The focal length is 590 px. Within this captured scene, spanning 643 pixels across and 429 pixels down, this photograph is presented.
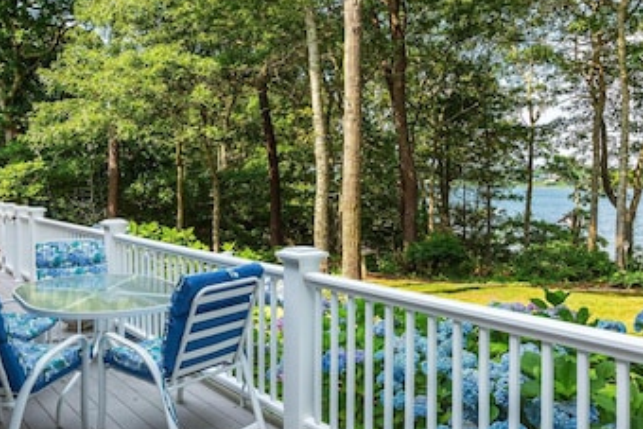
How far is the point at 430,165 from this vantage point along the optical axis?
1819cm

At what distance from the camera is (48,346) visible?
3.24 metres

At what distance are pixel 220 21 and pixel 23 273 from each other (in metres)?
5.98

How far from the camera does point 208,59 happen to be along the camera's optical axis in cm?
1098

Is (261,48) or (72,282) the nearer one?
(72,282)

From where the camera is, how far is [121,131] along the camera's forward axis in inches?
444

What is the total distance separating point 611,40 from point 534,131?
3.87m

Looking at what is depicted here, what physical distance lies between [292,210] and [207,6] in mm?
8362

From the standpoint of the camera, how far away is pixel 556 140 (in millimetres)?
18498

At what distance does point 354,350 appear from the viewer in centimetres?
293

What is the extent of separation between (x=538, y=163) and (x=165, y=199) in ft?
37.1

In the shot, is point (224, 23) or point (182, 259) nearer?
point (182, 259)

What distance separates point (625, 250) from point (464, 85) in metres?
5.85

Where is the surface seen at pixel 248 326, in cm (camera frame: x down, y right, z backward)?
(63, -42, -332)

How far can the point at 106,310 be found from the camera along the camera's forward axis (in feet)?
9.95

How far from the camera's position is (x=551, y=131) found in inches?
723

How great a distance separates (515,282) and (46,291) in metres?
9.93

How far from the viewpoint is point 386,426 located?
2701 mm

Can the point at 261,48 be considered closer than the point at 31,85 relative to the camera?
Yes

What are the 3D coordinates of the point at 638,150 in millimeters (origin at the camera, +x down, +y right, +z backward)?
(-1737, 8502, -16993)

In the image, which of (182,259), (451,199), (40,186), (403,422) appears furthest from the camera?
(451,199)

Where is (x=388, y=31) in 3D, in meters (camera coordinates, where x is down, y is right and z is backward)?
(-4.24, 1.50, -13.97)

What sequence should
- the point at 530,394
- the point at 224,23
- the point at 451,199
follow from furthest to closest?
the point at 451,199, the point at 224,23, the point at 530,394
